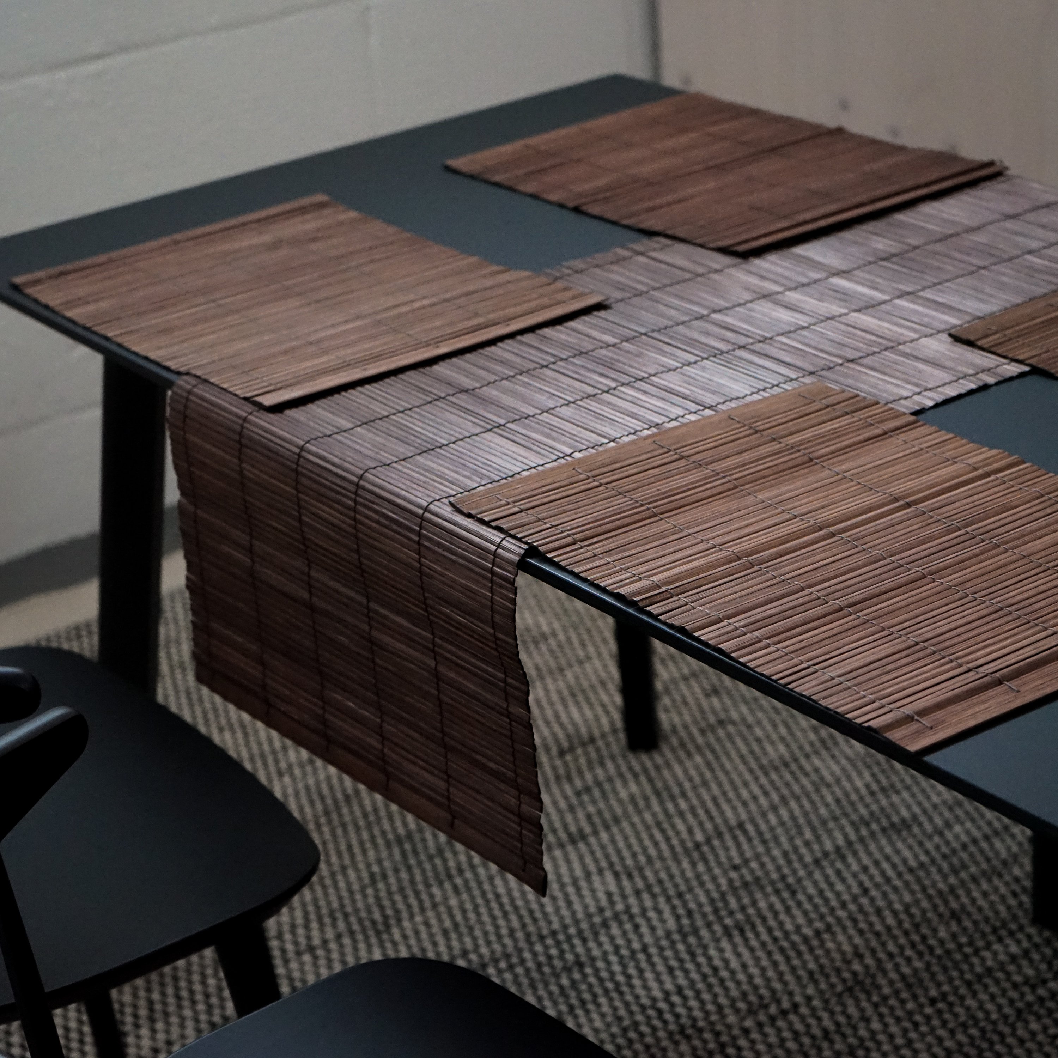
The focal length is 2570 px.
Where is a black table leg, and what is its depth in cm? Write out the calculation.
Position in the image: (131, 525)
Opposite edges: (128, 369), (131, 680)
Span in the image = √((131 - 128)² + (680 - 369)²) = 311 px
Physical span ≈ 29.2 cm
Distance from the camera = focal length · physical span / span in the image = 2570 · 29.2 / 311 = 241.3 cm
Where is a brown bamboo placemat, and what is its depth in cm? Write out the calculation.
Position in the image: (298, 301)
Opposite edges: (15, 284), (599, 301)
Span in the image = √((599 - 15)² + (301 - 284)²) = 584 px
Physical span ≈ 48.9 cm
Distance from the camera = focal length · physical span / span in the image = 2570 · 48.9 / 584 = 215.2 cm
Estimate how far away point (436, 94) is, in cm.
328.0
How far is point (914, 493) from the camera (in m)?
1.787
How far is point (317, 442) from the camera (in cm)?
191.7
